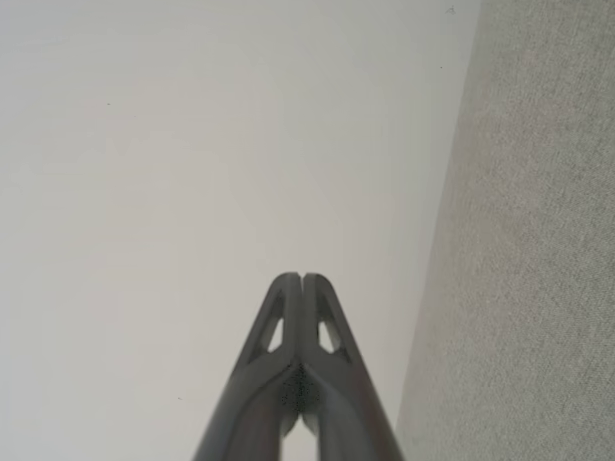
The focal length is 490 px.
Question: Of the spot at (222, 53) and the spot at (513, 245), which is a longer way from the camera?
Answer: spot at (222, 53)

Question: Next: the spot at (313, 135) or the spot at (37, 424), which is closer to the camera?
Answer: spot at (313, 135)

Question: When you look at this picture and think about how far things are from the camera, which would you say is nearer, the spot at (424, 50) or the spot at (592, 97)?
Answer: spot at (592, 97)

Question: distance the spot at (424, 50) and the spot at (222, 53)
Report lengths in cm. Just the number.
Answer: 20.4

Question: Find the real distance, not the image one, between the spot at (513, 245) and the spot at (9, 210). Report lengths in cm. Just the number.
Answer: 52.4

